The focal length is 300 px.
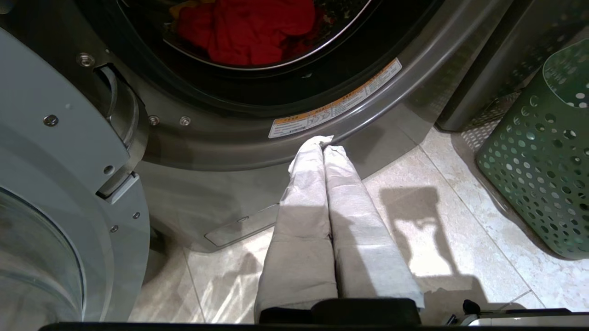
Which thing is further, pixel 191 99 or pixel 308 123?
pixel 308 123

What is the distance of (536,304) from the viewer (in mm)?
637

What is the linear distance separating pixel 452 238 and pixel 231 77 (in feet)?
2.02

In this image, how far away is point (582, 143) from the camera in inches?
19.11

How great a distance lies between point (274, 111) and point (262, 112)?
2.1 centimetres

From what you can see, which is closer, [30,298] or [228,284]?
[30,298]

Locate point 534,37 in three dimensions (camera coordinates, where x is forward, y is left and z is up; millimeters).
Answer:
(553, -448, 248)

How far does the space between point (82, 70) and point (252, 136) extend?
0.22m

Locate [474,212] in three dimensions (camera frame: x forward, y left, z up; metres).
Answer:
(0.732, -0.443, -0.103)

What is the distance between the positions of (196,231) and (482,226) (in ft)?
2.15

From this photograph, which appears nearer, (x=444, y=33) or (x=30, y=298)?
(x=30, y=298)

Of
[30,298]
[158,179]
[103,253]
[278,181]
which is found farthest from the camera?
[278,181]

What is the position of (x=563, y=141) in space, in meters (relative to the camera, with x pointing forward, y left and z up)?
(0.513, -0.468, 0.051)

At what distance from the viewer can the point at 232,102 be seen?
1.217 feet

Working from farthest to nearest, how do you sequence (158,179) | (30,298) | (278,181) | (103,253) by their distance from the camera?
(278,181)
(158,179)
(103,253)
(30,298)

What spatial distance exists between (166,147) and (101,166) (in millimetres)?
125

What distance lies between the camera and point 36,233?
0.21 m

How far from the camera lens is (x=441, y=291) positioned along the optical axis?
65.7 centimetres

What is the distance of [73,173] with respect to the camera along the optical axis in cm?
22.1

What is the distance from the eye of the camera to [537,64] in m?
0.65

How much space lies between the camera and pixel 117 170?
0.838ft

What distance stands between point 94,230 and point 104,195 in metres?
0.03

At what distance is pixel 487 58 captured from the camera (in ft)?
1.96
